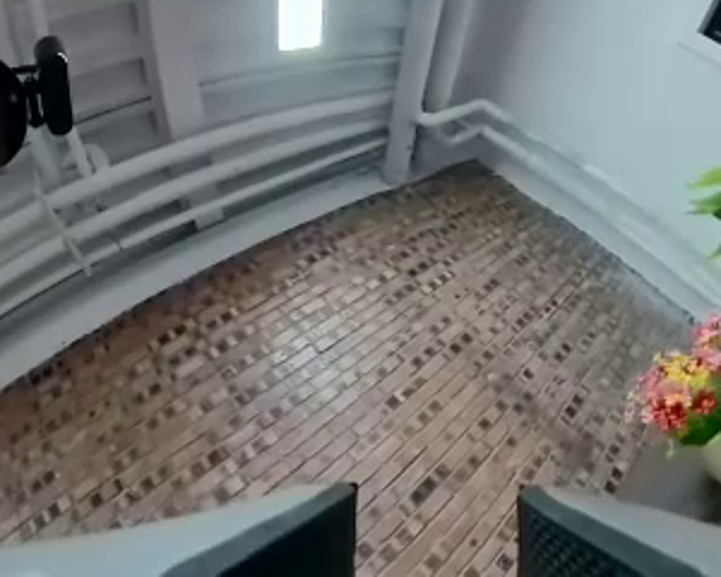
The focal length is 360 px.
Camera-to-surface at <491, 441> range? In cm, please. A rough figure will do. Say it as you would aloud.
One hundred twenty-four centimetres.
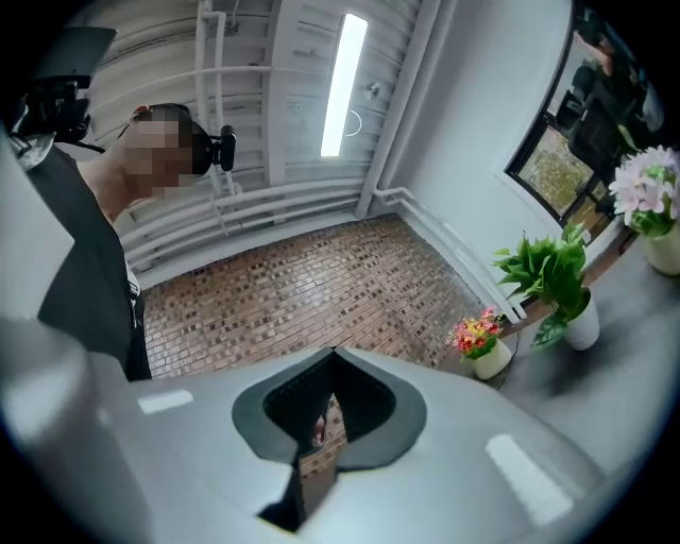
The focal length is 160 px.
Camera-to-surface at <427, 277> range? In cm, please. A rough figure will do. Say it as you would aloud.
One hundred eighty-six centimetres.
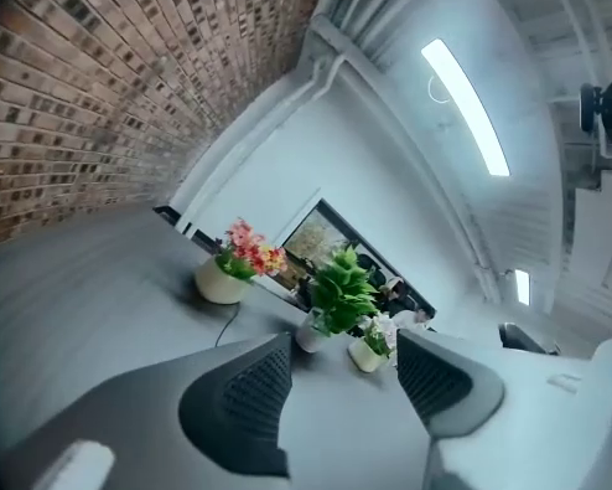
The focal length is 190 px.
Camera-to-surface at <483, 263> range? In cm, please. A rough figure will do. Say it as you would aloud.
Two hundred fifty-one centimetres.
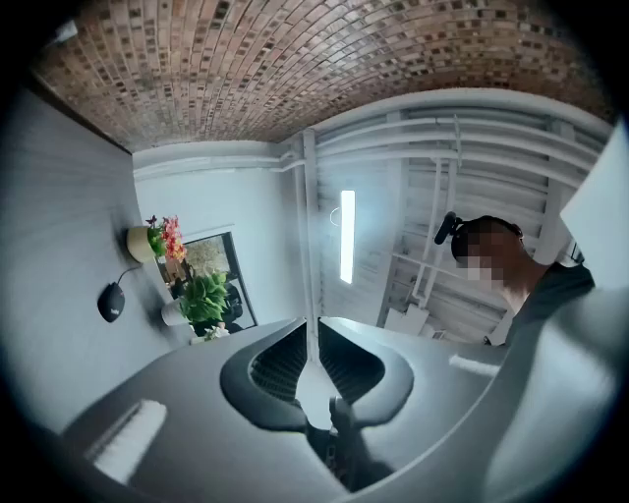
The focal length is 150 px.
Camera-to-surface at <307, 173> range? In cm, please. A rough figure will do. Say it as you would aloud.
Two hundred four centimetres.
